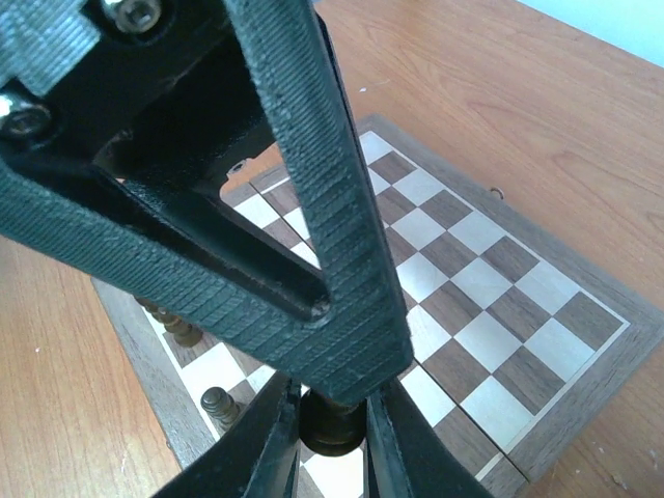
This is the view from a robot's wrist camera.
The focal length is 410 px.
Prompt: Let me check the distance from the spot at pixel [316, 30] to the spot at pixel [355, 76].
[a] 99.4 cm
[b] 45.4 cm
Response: b

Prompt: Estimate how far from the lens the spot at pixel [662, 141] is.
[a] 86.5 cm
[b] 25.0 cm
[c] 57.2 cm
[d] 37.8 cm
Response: d

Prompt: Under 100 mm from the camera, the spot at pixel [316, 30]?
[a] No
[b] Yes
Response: b

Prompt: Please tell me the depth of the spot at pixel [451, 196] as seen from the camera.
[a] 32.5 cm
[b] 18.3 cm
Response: a

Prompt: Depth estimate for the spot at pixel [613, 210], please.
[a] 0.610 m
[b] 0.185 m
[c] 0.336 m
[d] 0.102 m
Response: c

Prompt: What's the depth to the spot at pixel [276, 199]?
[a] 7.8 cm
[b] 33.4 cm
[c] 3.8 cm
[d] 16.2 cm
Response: b

